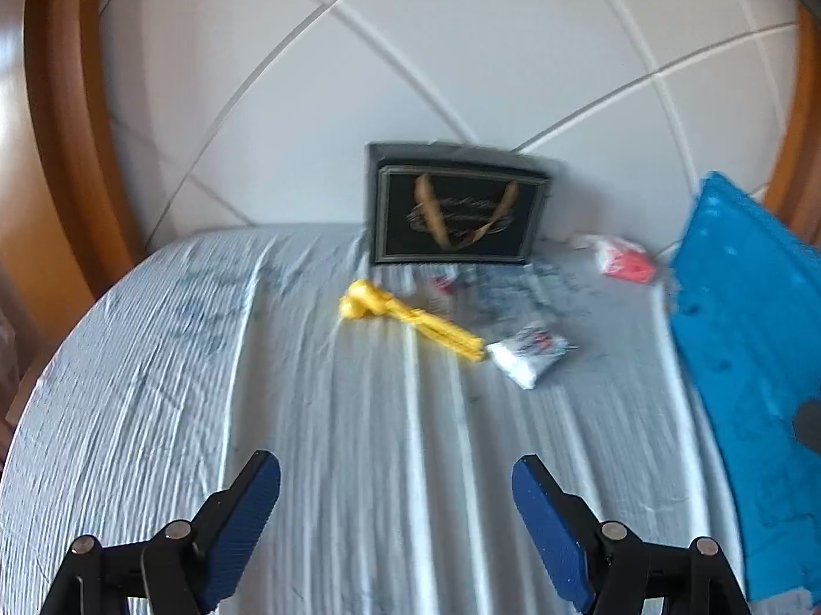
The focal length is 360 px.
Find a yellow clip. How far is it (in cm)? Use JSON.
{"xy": [363, 299], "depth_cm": 44.6}
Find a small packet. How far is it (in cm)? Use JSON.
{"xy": [526, 354], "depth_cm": 41.2}
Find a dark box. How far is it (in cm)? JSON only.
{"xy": [487, 195], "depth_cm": 47.6}
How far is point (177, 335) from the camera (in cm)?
42.6
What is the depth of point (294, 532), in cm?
28.2
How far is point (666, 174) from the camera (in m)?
0.520
